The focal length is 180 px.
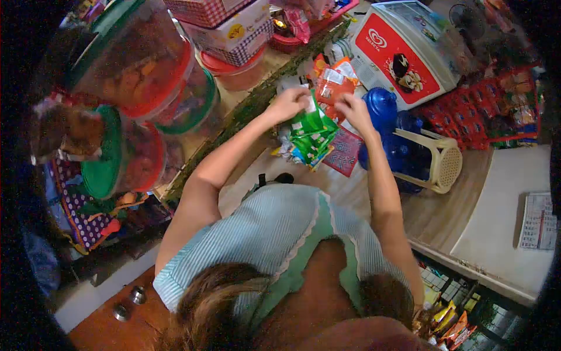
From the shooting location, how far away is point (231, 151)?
0.34 m

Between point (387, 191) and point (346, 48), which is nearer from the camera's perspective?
point (387, 191)

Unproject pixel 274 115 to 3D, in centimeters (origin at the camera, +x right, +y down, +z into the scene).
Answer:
(-3.4, -12.4, 36.2)

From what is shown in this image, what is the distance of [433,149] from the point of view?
0.72 m

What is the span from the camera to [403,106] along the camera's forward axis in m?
1.02

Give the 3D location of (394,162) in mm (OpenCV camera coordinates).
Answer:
(658, -77, 1002)

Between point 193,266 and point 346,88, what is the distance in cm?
64.8

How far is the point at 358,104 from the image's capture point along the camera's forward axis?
0.39 meters

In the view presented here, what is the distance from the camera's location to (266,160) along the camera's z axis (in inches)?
50.87

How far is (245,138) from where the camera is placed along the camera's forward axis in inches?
13.75

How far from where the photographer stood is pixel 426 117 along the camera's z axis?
925 millimetres

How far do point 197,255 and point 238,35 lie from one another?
0.33 meters

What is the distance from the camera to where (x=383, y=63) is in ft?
3.10

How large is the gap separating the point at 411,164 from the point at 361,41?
0.93 metres

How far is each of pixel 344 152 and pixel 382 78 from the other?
26.71 inches

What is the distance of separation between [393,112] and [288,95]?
1.02 m

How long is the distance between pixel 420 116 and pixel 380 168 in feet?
3.25

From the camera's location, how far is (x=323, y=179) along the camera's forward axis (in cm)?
134.2

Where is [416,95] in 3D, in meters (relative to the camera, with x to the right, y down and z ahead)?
(0.845, -0.534, 0.900)
